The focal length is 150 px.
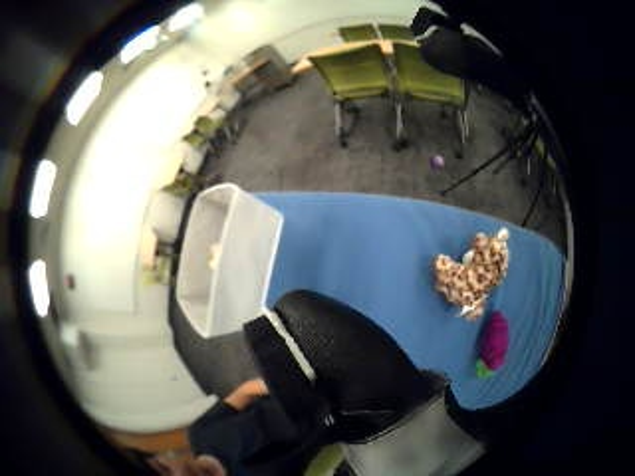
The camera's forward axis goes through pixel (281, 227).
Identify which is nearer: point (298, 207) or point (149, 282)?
point (298, 207)

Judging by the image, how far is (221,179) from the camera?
2252 mm

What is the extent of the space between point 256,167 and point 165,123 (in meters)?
2.22

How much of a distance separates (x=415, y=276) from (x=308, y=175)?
1303mm

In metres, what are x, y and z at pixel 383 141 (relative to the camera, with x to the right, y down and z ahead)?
(0.860, -0.731, 1.040)

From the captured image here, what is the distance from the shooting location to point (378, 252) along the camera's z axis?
274 millimetres

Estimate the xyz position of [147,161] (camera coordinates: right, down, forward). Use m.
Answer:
(-2.342, -1.161, 1.983)

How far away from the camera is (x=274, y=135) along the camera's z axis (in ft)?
6.09

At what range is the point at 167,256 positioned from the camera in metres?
1.90

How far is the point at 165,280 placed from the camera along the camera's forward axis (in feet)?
6.12

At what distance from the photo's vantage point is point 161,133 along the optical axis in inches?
80.60

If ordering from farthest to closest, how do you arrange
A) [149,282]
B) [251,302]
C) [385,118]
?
[149,282] > [385,118] > [251,302]

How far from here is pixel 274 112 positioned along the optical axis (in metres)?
2.07

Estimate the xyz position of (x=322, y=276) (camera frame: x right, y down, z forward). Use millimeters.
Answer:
(88, 107, 323)

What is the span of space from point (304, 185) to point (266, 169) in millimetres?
599

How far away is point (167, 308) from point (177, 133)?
3390mm

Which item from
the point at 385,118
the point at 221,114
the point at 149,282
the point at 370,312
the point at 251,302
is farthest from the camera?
the point at 221,114

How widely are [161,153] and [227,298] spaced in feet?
10.32

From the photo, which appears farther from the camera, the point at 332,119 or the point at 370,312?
the point at 332,119

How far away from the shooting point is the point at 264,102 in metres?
2.36

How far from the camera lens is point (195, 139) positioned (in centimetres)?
248.3

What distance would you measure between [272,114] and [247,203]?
8.124 feet

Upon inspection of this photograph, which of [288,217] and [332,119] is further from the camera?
[332,119]
